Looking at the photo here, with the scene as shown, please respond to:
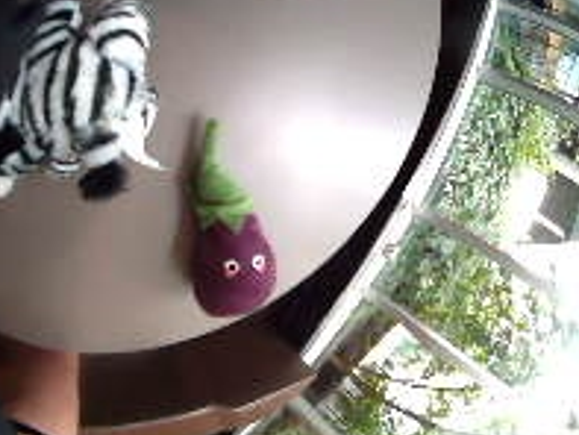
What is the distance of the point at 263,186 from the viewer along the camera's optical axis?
270mm

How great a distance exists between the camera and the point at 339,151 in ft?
1.070

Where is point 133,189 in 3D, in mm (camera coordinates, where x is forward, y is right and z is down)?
(175, -140, -25)

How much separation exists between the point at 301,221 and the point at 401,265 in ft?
4.501

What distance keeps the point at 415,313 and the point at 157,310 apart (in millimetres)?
1573

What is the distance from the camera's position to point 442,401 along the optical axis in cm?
101.8

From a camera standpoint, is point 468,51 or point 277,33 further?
point 468,51

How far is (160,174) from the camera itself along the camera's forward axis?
18.6cm

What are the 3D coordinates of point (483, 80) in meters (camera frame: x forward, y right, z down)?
(1.072, 1.383, -1.019)

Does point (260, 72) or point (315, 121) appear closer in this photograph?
point (260, 72)

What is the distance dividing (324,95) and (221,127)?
140 millimetres

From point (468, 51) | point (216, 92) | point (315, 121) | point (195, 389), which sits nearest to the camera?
point (216, 92)

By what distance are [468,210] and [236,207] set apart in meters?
1.643

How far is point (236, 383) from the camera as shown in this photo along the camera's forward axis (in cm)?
72.8

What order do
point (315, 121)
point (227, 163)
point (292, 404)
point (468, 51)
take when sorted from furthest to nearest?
point (292, 404) → point (468, 51) → point (315, 121) → point (227, 163)

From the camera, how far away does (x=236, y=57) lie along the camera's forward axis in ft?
0.577

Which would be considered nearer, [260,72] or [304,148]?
[260,72]

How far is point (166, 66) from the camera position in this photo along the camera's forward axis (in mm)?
145

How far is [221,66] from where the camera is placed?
17.3 cm

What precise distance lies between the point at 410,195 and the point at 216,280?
1117 millimetres

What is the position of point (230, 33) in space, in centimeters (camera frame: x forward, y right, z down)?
(16.0, -5.6, -16.5)

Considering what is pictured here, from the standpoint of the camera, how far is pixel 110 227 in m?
0.173

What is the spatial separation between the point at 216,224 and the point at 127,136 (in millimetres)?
119
